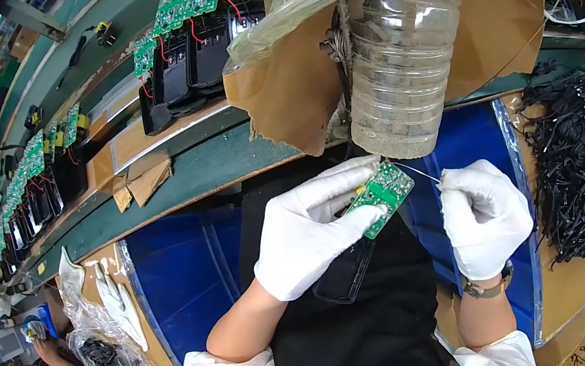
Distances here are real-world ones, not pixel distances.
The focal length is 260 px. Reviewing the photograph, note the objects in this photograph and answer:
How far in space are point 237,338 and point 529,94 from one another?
0.552 meters

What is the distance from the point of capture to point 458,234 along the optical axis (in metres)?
0.157

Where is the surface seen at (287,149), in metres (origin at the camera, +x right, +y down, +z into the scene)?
(-0.007, -0.039, 0.301)

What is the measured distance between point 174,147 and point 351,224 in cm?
25.4

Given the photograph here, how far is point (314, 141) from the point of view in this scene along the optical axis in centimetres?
27.8

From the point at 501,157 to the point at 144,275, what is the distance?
64.0cm

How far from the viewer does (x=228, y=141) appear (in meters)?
0.312

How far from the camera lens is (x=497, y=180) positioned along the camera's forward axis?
0.136 meters

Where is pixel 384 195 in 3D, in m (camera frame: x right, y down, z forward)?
(0.076, 0.010, 0.203)

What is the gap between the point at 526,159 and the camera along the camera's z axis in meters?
0.263

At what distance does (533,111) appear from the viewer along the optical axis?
26.6 cm

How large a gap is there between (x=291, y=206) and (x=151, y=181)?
0.229 metres

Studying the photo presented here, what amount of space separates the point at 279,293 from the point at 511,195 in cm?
20.0

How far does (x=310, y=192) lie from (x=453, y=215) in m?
0.112

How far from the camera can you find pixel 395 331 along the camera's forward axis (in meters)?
0.286

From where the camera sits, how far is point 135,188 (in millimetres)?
327

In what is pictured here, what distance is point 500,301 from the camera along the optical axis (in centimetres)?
20.2

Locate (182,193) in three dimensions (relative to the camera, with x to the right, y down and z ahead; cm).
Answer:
(-14.8, 1.2, 31.9)
